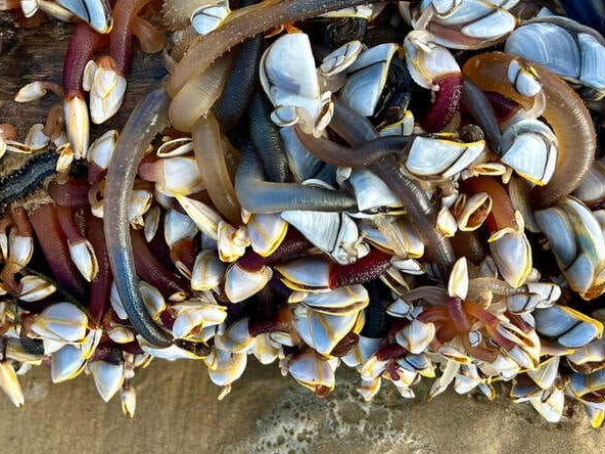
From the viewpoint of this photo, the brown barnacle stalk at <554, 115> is 56.5 centimeters away.
